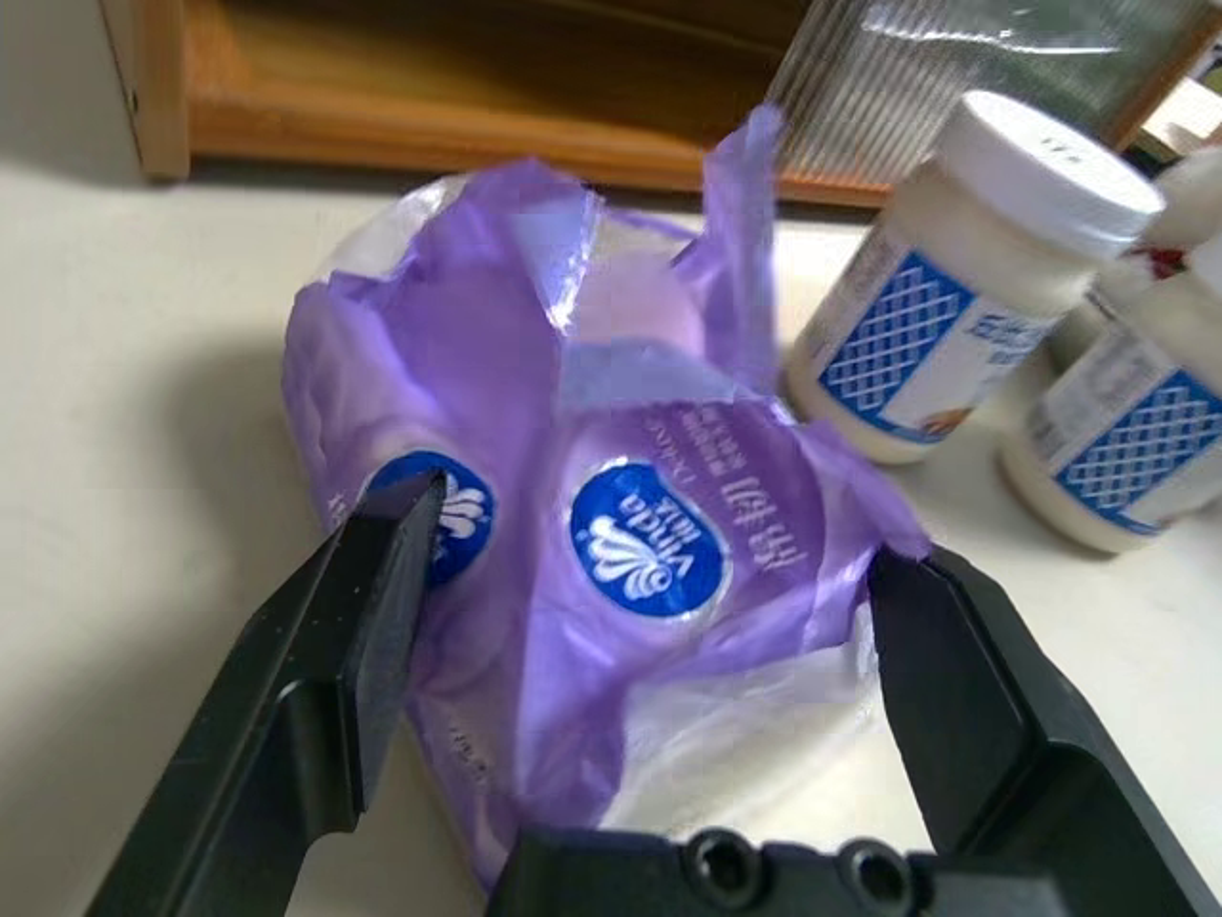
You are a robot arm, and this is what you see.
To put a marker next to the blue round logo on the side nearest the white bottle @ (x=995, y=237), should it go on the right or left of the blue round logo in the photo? right
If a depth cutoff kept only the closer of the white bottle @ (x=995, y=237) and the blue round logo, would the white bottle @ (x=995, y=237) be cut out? yes
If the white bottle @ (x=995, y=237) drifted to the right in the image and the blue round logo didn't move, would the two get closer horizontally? no
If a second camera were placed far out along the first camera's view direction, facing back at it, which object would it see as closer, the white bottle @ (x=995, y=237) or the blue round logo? the white bottle
